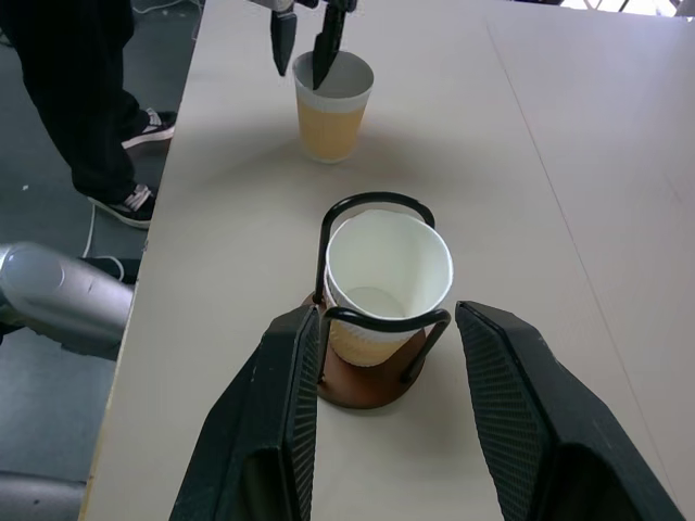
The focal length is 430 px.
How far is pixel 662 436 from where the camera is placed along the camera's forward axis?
12.54 inches

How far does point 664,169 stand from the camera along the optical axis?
48.8 cm

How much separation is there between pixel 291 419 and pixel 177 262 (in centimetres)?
31.3

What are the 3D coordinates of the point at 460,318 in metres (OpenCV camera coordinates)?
(0.028, 0.014, 0.102)

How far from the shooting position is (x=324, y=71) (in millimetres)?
382

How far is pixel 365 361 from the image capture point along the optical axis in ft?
0.966

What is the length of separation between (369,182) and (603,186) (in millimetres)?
260

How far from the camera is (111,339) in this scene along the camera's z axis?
47.2cm

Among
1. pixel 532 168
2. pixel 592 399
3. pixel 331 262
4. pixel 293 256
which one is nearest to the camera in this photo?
pixel 592 399

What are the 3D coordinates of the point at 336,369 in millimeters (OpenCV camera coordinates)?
(-4, 79, 305)

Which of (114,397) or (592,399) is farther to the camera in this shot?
(114,397)

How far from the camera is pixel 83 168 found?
111.6 centimetres

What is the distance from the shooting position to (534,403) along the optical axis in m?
0.065

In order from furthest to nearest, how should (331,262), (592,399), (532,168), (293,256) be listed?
(532,168) → (293,256) → (331,262) → (592,399)

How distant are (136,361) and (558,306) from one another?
0.342m

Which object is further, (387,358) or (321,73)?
(321,73)

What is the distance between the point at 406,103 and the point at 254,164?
0.640 ft

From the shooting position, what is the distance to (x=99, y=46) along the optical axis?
3.062 feet

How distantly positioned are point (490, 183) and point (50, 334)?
0.472 metres

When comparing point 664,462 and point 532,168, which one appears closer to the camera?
point 664,462

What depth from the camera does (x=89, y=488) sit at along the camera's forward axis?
261mm

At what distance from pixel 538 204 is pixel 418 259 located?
8.67 inches

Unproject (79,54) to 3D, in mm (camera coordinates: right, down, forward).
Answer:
(-562, -439, 908)
